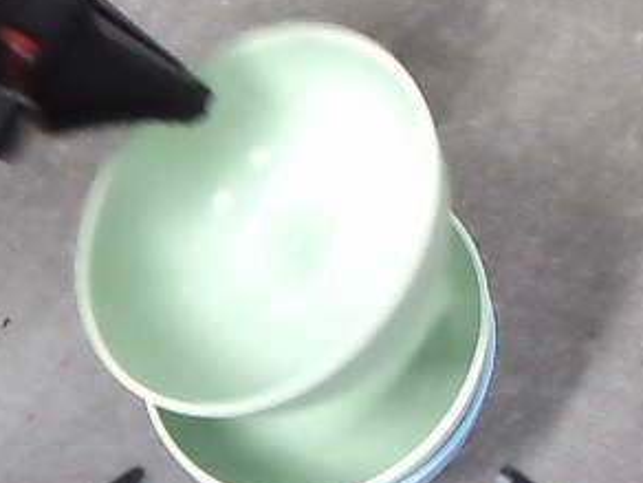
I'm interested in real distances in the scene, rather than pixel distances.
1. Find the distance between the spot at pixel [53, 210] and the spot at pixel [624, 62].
approximately 29.8 centimeters
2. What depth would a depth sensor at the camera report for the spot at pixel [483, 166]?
approximately 47.2 centimeters
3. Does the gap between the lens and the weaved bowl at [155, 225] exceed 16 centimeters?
weaved bowl not found
